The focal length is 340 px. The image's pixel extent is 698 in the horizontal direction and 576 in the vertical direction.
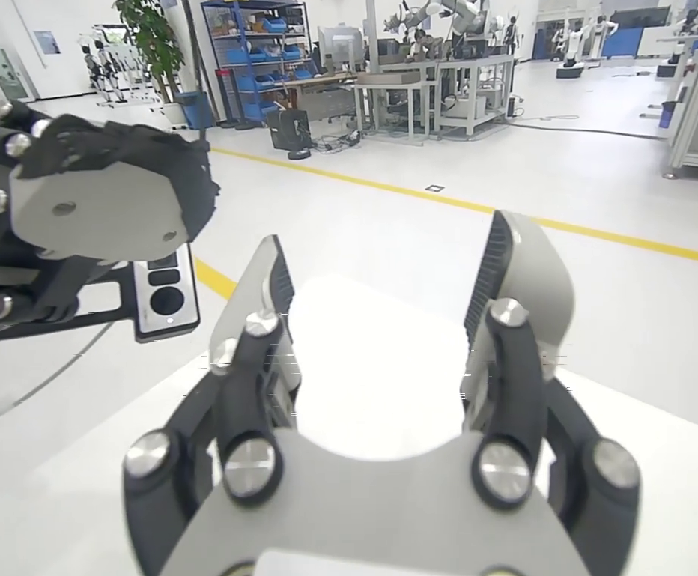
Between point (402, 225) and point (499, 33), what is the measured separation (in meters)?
3.240

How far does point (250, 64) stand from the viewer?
4160mm

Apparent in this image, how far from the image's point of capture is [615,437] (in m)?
0.325

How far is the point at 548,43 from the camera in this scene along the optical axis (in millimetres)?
4934

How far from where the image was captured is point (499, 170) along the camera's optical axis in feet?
8.612

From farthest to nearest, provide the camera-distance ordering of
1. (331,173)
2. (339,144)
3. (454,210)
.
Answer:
(339,144), (331,173), (454,210)

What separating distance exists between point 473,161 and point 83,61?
639.9cm

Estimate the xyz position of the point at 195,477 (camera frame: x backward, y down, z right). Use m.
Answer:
(-0.075, 0.035, -0.029)

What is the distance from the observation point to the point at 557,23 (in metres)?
4.712

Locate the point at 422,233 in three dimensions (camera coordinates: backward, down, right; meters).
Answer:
(-1.980, -0.347, 0.458)

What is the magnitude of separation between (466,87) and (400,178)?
178.0 cm

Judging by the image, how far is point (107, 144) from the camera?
0.324ft

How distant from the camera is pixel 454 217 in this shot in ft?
6.834

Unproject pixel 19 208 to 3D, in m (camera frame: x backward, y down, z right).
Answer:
(-0.098, -0.023, -0.090)

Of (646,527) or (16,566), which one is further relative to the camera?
(16,566)

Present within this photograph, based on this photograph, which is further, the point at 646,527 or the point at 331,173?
the point at 331,173

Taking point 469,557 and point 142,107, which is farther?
point 142,107

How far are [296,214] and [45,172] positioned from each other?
7.644 feet

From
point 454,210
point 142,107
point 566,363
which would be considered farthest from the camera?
point 142,107

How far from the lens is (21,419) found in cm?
131.0

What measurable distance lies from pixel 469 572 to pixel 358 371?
38.0 cm

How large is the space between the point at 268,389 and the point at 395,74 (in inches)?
163.40

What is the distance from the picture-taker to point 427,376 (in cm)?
40.9
